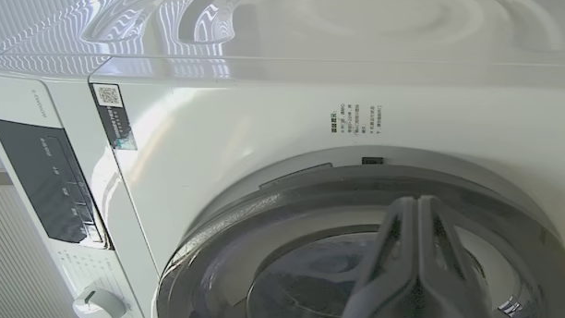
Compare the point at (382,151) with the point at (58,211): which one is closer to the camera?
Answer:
The point at (382,151)
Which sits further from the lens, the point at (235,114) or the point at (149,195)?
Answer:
The point at (149,195)
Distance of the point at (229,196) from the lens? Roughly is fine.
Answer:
428 mm
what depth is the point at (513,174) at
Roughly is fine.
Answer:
382 mm
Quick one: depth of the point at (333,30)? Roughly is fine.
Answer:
463 mm
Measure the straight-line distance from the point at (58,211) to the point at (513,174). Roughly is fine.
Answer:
440 mm
